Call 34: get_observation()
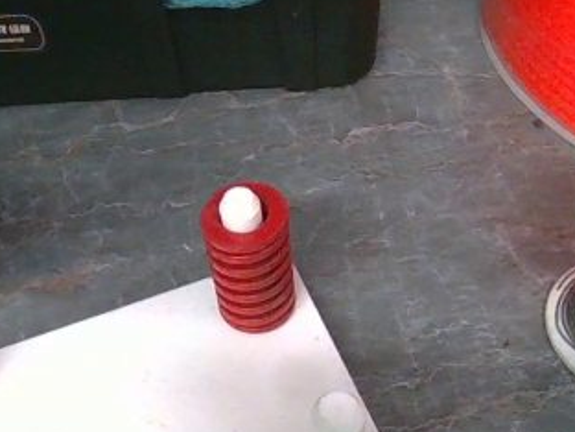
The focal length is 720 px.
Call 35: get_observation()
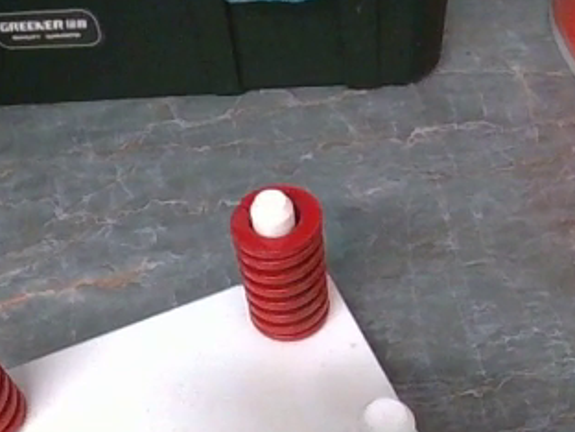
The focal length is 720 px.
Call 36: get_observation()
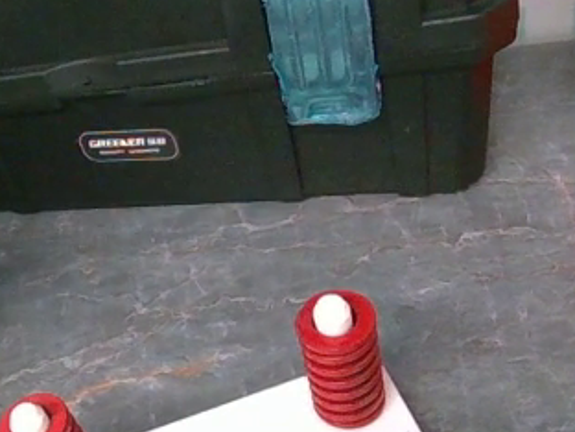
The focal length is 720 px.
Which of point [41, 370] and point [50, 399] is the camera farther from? My answer is point [41, 370].
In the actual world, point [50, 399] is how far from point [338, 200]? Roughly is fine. 21 cm or so.
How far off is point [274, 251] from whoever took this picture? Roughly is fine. The depth is 40 cm.
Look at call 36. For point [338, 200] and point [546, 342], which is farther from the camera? It would be point [338, 200].
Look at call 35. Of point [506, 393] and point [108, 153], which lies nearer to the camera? Point [506, 393], by the look of it.
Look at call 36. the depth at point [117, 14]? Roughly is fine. 34 cm or so.
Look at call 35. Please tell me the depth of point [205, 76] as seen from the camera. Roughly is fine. Approximately 37 cm.
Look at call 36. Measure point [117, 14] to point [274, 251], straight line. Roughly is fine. Roughly 15 cm in a straight line.
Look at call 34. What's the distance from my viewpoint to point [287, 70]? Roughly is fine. It's 36 cm away.
